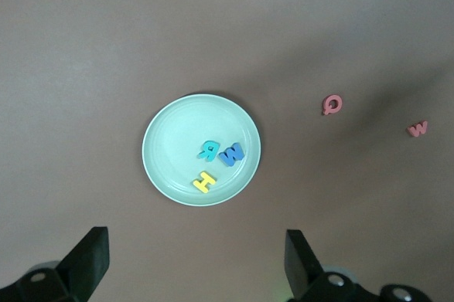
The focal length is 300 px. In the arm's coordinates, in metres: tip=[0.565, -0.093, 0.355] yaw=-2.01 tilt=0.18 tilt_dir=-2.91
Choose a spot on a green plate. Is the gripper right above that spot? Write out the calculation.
Green plate: pixel (194, 120)
Spot straight below the gripper: (186, 121)
Gap right in the picture ≈ 0.013 m
Gap up in the picture ≈ 0.002 m
Picture right, in the arm's axes = (cos(yaw), sin(yaw)) = (cos(-2.01), sin(-2.01)) = (-0.425, -0.905)
Picture up, in the arm's axes = (-sin(yaw), cos(yaw)) = (0.905, -0.425)
Move = gap right × picture right + gap up × picture up = 0.013 × (-0.425, -0.905) + 0.002 × (0.905, -0.425) = (-0.004, -0.013) m
New position = tip + move = (0.565, -0.093) + (-0.004, -0.013) = (0.561, -0.106) m
Distance to move = √((-0.004)² + (-0.013)²) = 0.014 m
Lined up (within 0.02 m)? 0.014 < 0.02, so yes
